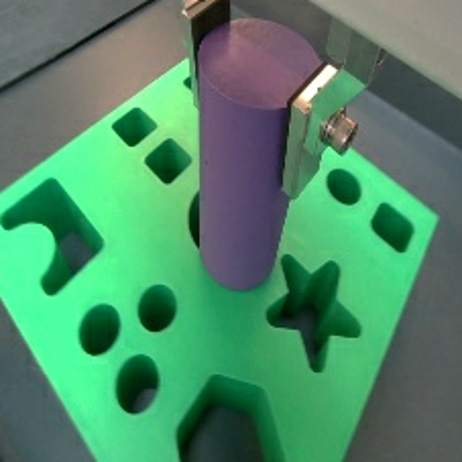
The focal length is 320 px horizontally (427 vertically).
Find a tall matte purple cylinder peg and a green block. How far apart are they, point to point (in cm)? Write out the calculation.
Tall matte purple cylinder peg: at (249, 70), depth ≈ 12.2 cm
Green block: at (84, 290), depth ≈ 17.9 cm
Offset across the image ≈ 11.8 cm
Depth offset = 17.9 - 12.2 = 5.7 cm
Straight-line distance = √(offset across the image² + depth offset²) = √(11.8² + 5.7²) = 13.1 cm
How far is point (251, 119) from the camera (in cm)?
11.4
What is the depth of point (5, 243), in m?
0.189
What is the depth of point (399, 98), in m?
0.357
